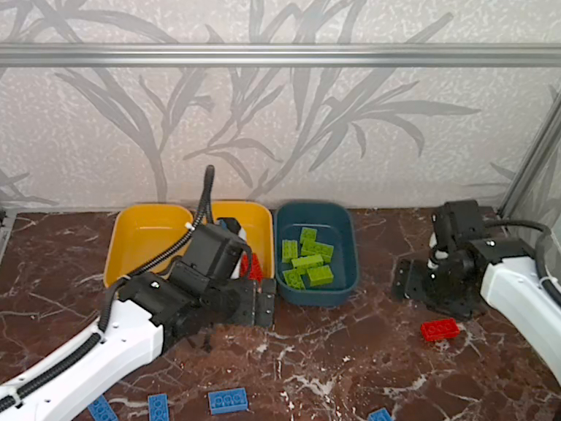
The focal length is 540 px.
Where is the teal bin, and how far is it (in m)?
(331, 295), 1.077 m
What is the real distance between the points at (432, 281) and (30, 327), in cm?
73.6
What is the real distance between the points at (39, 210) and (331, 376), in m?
0.763
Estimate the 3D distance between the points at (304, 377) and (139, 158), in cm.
57.6
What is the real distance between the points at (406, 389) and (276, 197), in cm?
51.8
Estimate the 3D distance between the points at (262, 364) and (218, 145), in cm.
46.9
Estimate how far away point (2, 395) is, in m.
0.465
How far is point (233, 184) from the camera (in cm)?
122.0
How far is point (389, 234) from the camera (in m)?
1.199
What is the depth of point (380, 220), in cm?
122.0
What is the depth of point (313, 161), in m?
1.180
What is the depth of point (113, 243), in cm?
109.3
